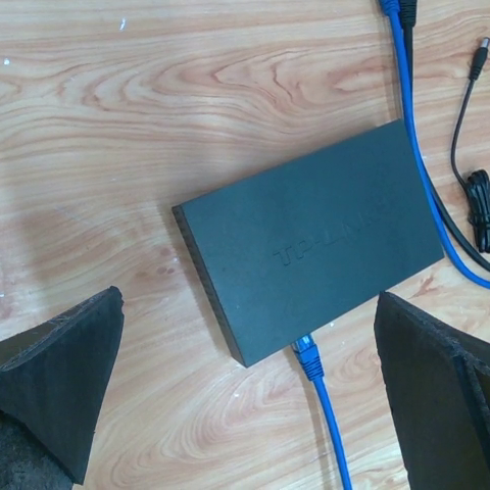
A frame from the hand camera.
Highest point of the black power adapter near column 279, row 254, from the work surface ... 0.026 m
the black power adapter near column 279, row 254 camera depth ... 0.255 m
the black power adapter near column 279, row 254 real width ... 0.097 m
